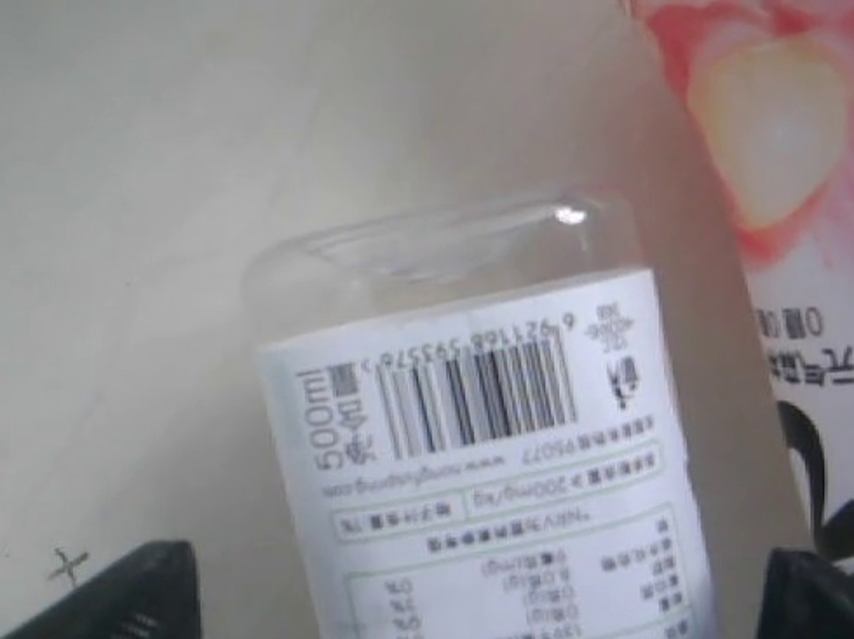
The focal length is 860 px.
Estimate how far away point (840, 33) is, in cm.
11.3
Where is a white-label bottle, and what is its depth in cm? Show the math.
Position in the image: (520, 577)
Endpoints: (307, 574), (697, 503)
Size in the image = √((697 − 307)² + (574 − 503)²) = 396 px
Physical size ≈ 5.8 cm
Distance = focal length × physical size / size in the image = 860 × 5.8 / 396 = 12.6 cm
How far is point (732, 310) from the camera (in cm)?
17.4
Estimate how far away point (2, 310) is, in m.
0.175
